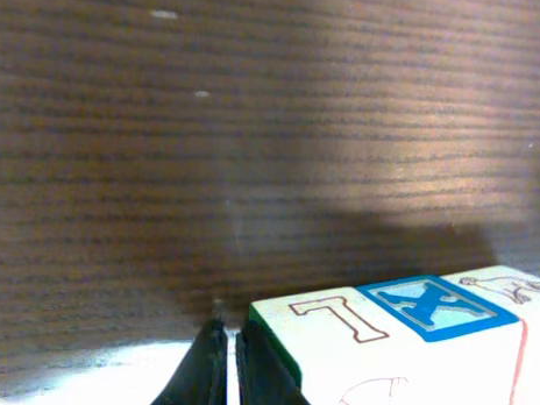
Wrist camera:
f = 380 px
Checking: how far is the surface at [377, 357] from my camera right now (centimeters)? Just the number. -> 8.1
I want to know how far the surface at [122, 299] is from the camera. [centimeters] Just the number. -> 8.7
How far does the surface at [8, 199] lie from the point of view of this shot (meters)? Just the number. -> 0.073
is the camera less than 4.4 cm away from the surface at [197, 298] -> No.
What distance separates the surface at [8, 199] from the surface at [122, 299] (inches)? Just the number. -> 1.3
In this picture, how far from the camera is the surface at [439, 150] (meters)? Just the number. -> 0.114
